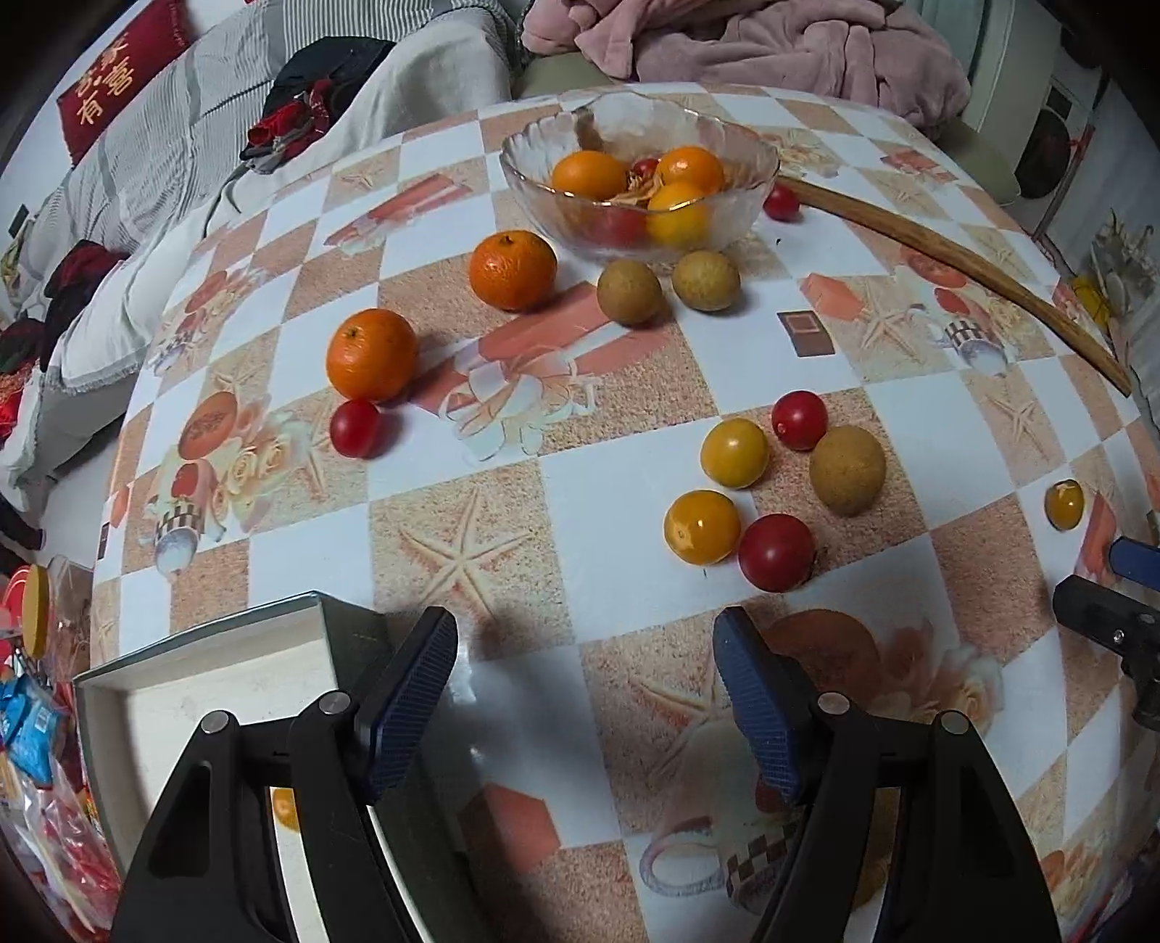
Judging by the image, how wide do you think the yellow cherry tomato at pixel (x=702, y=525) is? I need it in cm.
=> 2.2
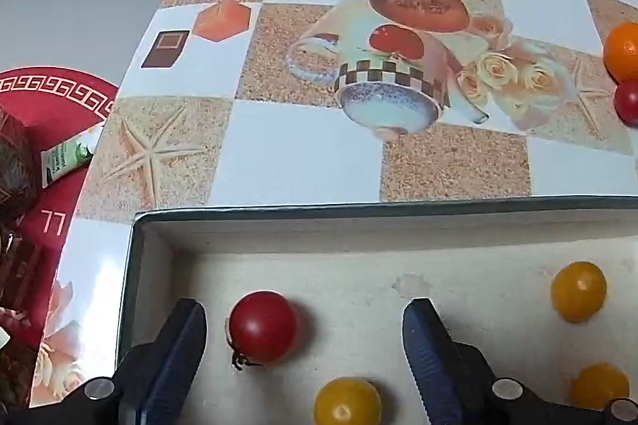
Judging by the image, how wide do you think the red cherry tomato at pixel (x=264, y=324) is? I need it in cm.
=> 2.3
